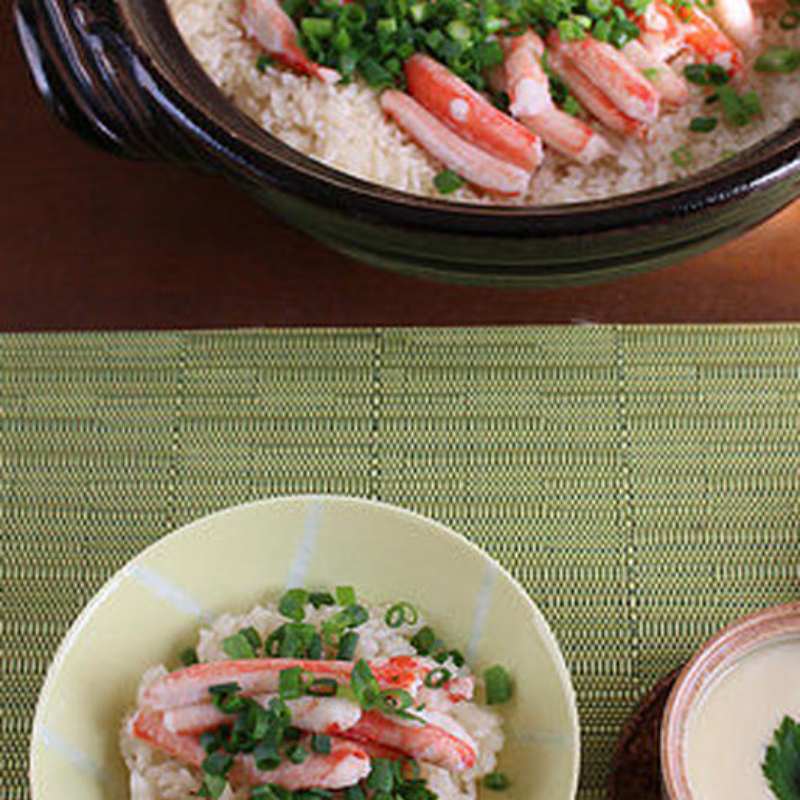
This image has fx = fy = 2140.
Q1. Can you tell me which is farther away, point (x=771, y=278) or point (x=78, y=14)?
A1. Point (x=771, y=278)

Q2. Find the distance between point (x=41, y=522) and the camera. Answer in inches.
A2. Roughly 26.6 inches

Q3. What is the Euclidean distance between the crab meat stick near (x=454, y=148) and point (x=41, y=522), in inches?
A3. Roughly 6.9 inches

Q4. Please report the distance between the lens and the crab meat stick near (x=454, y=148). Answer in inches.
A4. Roughly 26.5 inches

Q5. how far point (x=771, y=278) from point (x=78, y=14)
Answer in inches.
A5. Roughly 9.6 inches

